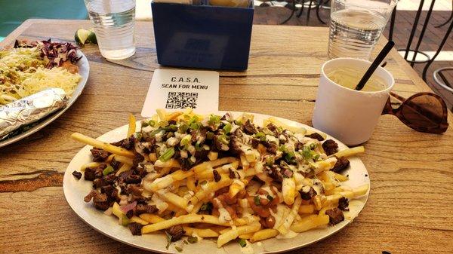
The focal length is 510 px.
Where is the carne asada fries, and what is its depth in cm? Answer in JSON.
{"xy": [219, 177], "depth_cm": 46.3}
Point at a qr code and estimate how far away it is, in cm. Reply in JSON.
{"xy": [181, 100], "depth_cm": 64.9}
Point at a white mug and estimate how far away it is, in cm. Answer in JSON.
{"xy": [349, 104], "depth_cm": 54.0}
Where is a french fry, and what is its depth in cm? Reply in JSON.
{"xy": [182, 221], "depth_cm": 44.7}
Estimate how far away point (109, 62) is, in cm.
73.2
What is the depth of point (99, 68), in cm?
71.5
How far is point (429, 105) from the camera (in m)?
0.591
